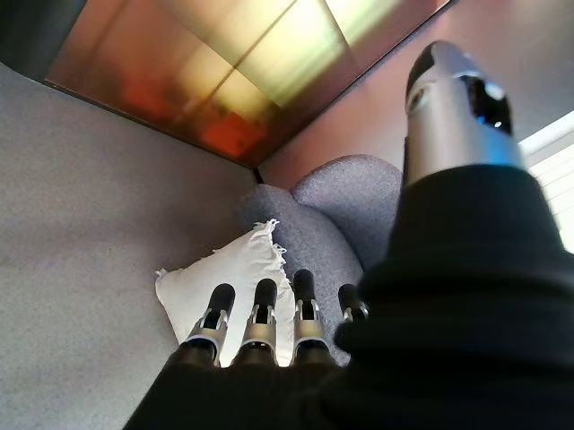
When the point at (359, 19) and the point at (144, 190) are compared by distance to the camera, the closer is the point at (144, 190).
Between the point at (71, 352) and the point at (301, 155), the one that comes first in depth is the point at (71, 352).
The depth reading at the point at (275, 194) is 94.4 centimeters.
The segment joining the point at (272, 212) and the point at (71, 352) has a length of 60.5 centimeters.
